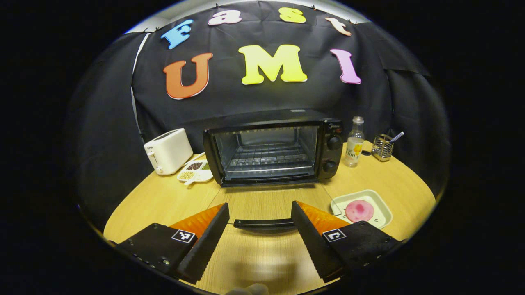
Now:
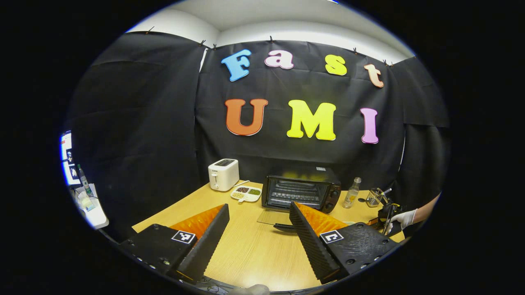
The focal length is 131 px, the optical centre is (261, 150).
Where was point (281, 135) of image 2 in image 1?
[236, 84]
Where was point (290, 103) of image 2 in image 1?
[241, 50]
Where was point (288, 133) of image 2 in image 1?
[244, 80]
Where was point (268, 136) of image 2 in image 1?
[218, 90]
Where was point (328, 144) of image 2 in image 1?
[299, 87]
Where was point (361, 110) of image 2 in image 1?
[331, 50]
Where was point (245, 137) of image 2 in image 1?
[191, 99]
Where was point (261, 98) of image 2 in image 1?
[203, 53]
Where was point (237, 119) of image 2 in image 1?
[178, 81]
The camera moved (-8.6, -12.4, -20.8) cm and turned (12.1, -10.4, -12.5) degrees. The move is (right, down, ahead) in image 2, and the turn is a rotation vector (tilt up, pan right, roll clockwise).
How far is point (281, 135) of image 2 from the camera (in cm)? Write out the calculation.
In image 1: (236, 84)
Lens distortion: too large to triangulate
Depth ≈ 82.6 cm
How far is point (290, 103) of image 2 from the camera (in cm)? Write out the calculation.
In image 1: (241, 50)
Lens distortion: too large to triangulate
Depth ≈ 79.6 cm
